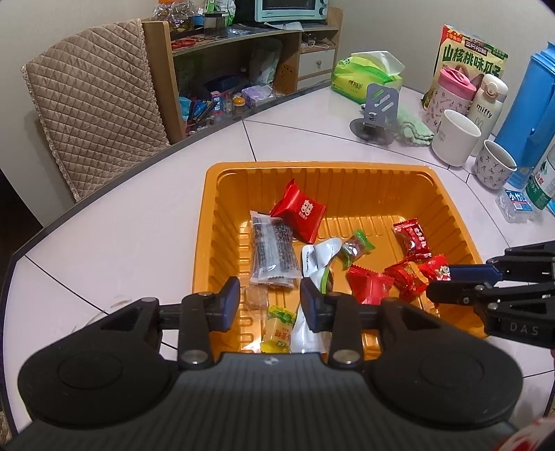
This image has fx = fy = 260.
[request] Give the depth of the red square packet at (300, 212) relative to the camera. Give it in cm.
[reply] 26.2 cm.
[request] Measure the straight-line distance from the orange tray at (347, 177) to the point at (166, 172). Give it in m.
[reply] 0.250 m.
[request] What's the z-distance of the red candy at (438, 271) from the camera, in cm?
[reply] 17.7 cm.
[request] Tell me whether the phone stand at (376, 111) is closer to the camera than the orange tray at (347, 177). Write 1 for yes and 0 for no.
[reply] 0
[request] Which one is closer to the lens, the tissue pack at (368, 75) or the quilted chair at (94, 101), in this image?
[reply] The tissue pack.
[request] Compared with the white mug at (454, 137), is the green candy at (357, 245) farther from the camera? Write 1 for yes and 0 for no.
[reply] 0
